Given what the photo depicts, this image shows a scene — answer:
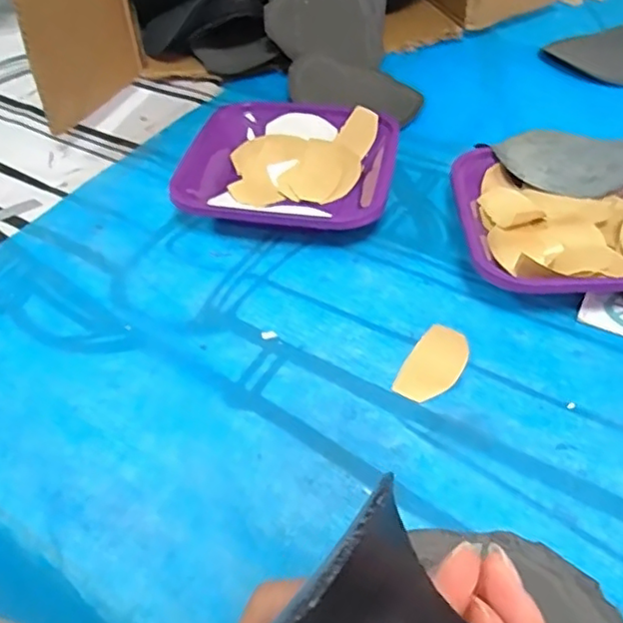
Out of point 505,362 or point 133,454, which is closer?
point 133,454

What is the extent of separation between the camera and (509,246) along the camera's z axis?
49.1 centimetres

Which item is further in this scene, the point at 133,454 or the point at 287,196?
the point at 287,196

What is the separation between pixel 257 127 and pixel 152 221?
6.27 inches

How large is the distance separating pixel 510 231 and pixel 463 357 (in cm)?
13.7

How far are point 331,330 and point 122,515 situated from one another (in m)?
0.189

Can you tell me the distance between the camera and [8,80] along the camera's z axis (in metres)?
0.777

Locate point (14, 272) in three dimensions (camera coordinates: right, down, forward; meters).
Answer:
(-0.242, -0.032, 0.503)

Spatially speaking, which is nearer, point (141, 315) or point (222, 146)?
point (141, 315)

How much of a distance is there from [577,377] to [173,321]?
0.944 ft

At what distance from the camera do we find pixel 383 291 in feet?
1.579

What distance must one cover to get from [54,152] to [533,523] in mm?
572

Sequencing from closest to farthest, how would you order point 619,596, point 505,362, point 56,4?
point 619,596
point 505,362
point 56,4

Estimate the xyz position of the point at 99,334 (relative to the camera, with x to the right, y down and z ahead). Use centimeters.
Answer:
(-15.7, 1.7, 45.8)

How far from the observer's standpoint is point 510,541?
32.0 cm

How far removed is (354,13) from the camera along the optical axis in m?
0.757

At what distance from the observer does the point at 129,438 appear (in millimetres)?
387

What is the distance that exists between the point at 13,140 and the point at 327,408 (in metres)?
0.490

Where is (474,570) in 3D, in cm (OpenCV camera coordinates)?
(5.3, 8.4, 20.1)

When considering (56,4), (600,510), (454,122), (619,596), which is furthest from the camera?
(454,122)

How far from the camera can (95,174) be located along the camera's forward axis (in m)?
0.623

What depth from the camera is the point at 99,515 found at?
0.353 m

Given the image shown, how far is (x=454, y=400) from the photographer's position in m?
0.400
